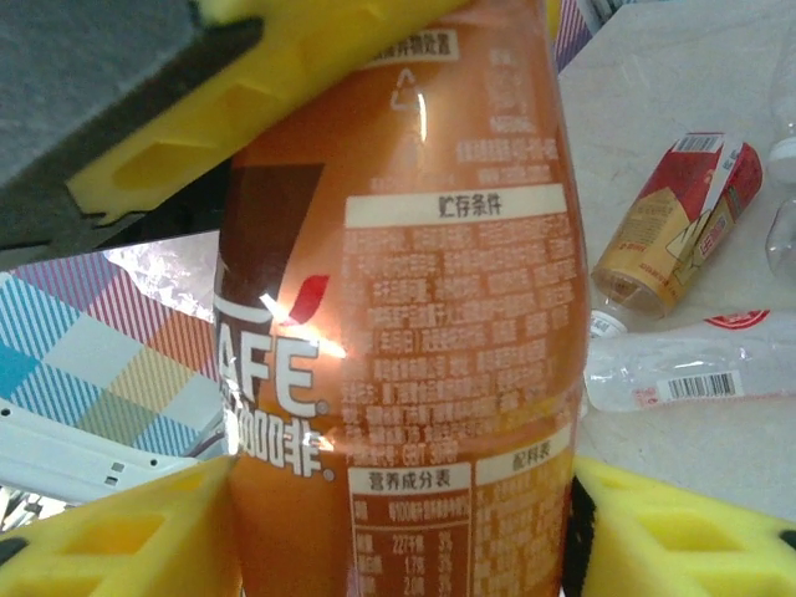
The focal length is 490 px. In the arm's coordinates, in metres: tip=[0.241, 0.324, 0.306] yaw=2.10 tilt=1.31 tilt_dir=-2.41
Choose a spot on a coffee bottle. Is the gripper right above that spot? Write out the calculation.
Coffee bottle: at (398, 310)
Where the gripper would land: (400, 484)
Error right in the picture: about 0.027 m
Error up in the picture: about 0.003 m
Picture right, in the arm's axes = (cos(yaw), sin(yaw)) = (cos(2.10), sin(2.10)) = (-0.505, 0.863)
Picture up, in the arm's axes = (-sin(yaw), cos(yaw)) = (-0.863, -0.505)
Move = error right * picture right + error up * picture up = 0.027 * (-0.505, 0.863) + 0.003 * (-0.863, -0.505) = (-0.016, 0.022) m
New position = tip + move = (0.241, 0.324) + (-0.016, 0.022) = (0.225, 0.346) m
Distance to move = sqrt((-0.016)^2 + 0.022^2) = 0.027 m
Lined up (within 0.02 m)? 0.027 >= 0.02, so no
